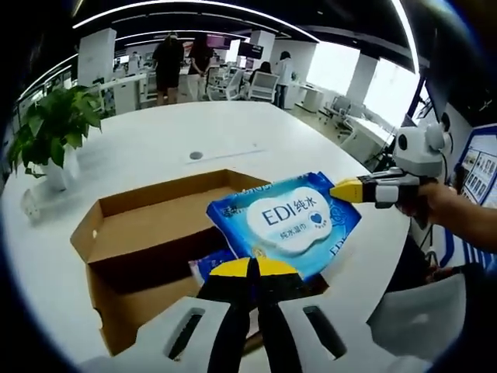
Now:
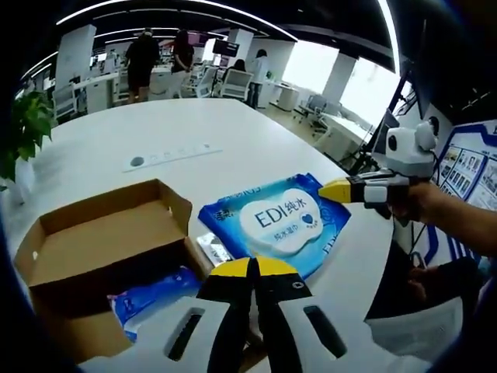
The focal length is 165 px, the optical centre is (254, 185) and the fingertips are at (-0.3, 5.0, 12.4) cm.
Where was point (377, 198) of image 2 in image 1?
[388, 198]
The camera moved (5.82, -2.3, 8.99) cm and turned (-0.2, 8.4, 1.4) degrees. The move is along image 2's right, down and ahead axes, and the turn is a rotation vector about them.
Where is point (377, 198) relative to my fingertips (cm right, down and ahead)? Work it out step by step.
In image 1: (388, 198)
Lens distortion: too large to triangulate
Depth by eye ≈ 16.6 cm
Right of the camera ≈ 15.6 cm
Down from the camera ≈ 1.7 cm
From the fingertips = (right, down, depth) − fingertips = (15.6, 1.7, 16.6) − (-0.3, 5.0, 12.4) = (15.9, -3.3, 4.2) cm
Between the fingers? no
